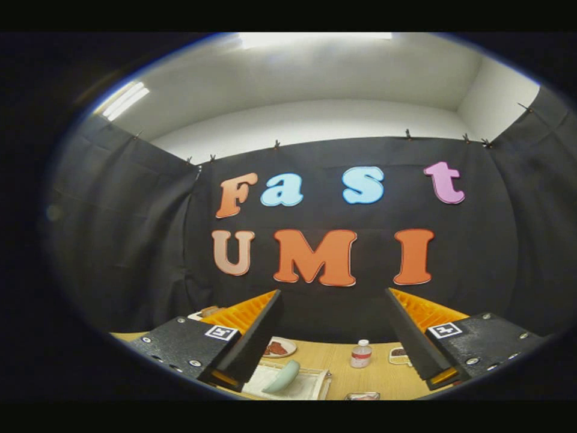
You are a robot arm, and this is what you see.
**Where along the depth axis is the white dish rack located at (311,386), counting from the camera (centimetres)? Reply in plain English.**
From where the picture was taken, the white dish rack located at (311,386) is about 30.5 centimetres away.

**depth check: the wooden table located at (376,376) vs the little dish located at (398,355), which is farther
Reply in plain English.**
Between the wooden table located at (376,376) and the little dish located at (398,355), the more distant from the lens is the little dish.

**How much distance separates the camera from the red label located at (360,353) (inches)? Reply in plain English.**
Seen from the camera, the red label located at (360,353) lies at a depth of 14.7 inches.

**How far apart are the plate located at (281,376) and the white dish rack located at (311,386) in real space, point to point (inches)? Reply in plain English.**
The straight-line distance between the plate located at (281,376) and the white dish rack located at (311,386) is 3.3 inches.

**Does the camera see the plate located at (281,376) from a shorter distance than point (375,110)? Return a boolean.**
True

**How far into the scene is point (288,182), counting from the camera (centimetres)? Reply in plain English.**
Looking through the camera, point (288,182) is about 79.4 centimetres away.

